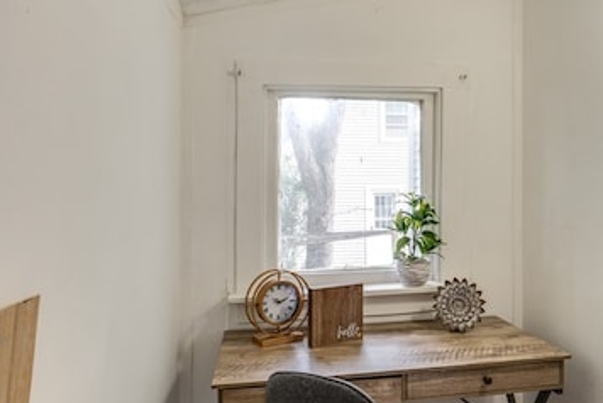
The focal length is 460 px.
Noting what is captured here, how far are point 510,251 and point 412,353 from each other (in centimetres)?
76

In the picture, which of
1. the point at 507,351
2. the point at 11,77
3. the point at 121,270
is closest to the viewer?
the point at 11,77

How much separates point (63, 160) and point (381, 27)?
1.49 metres

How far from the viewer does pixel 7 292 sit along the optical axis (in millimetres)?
771

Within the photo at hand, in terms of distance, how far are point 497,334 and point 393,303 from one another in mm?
455

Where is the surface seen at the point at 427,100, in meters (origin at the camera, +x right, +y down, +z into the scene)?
(0.59, -0.47, 2.07)

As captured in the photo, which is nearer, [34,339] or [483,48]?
[34,339]

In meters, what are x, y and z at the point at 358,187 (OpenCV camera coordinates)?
(0.27, -0.07, 2.10)

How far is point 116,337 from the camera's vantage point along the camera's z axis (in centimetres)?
125

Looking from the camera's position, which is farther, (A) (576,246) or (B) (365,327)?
(B) (365,327)

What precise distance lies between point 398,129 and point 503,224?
2.16ft

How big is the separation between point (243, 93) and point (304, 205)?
0.54m

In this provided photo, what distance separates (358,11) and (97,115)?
1.30 m

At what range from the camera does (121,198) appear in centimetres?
128

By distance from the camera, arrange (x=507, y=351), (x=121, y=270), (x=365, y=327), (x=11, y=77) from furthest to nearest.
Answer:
(x=365, y=327)
(x=507, y=351)
(x=121, y=270)
(x=11, y=77)

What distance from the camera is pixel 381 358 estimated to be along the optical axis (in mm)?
1604

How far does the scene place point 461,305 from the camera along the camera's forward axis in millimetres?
1832

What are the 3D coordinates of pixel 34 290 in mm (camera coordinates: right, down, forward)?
(-432, 148, 850)

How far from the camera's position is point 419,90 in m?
2.03

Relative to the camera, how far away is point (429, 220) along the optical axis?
197cm

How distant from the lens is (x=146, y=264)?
1523mm

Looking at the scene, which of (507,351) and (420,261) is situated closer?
(507,351)

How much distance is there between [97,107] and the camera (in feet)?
3.66
